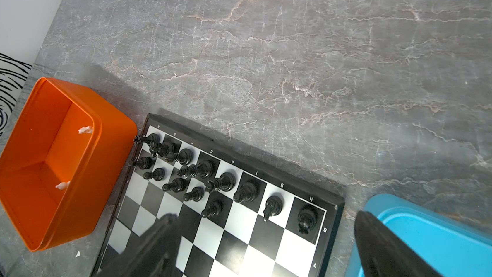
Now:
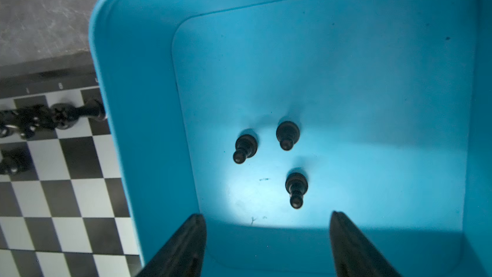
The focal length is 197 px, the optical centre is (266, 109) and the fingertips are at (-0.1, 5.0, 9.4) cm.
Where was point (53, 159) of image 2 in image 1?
[244, 224]
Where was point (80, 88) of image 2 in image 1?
[295, 195]
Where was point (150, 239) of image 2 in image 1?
out of view
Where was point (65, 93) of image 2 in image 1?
[282, 191]
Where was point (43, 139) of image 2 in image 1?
[247, 207]
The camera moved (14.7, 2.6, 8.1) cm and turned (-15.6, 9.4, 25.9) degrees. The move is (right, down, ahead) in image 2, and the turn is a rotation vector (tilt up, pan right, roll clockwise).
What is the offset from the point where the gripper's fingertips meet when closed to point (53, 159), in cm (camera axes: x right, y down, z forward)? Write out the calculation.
Same point in image 1: (244, 224)
Lens distortion: small
Without the rotation = (244, 224) rotated by (15.6, -9.4, -25.9) degrees = (252, 168)
Disparity in x = 252 − 53 = 199 px
Pixels from centre = 252 − 266 = -14 px
Depth = (focal length × move right − pixels from centre × move ahead) ÷ disparity = (197 × 14.7 − (-14) × 8.1) ÷ 199 = (2895.9 − (-113.4)) ÷ 199 = 3009.3 ÷ 199 = 15.1 cm
Right of the camera ≈ -16.3 cm
Down from the camera ≈ 3.6 cm
From the fingertips = (right, down, depth) − fingertips = (-16.3, 3.6, 15.1) − (-0.1, 5.0, 9.4) = (-16.2, -1.4, 5.7) cm
If I closed now, would that point be between the fingertips? no
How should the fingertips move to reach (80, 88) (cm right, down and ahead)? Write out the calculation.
Same point in image 1: (295, 195)
Lens distortion: small
Without the rotation = (295, 195) rotated by (15.6, -9.4, -25.9) degrees = (283, 125)
Disparity in x = 283 − 80 = 203 px
Pixels from centre = 283 − 266 = 17 px
Depth = (focal length × move right − pixels from centre × move ahead) ÷ disparity = (197 × 14.7 − 17 × 8.1) ÷ 203 = (2895.9 − 137.7) ÷ 203 = 2758.2 ÷ 203 = 13.6 cm
Right of the camera = (x − centre x) × depth ÷ focal length = (80 − 266) × 13.6 ÷ 197 = -12.8 cm
Down from the camera = (y − centre y) × depth ÷ focal length = (88 − 109) × 13.6 ÷ 197 = -1.4 cm
From the fingertips = (right, down, depth) − fingertips = (-12.8, -1.4, 13.6) − (-0.1, 5.0, 9.4) = (-12.7, -6.4, 4.2) cm
If I closed now, would that point be between the fingertips? no
